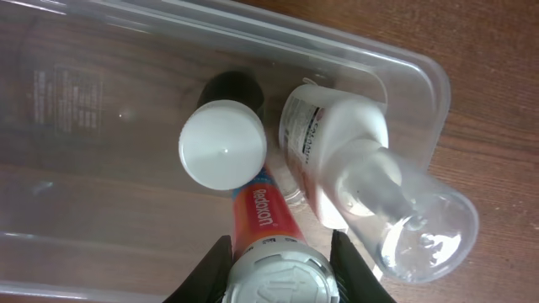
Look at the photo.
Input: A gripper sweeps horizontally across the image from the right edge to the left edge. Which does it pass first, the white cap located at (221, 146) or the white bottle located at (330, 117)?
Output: the white bottle
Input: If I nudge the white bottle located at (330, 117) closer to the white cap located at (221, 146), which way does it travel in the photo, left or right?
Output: left
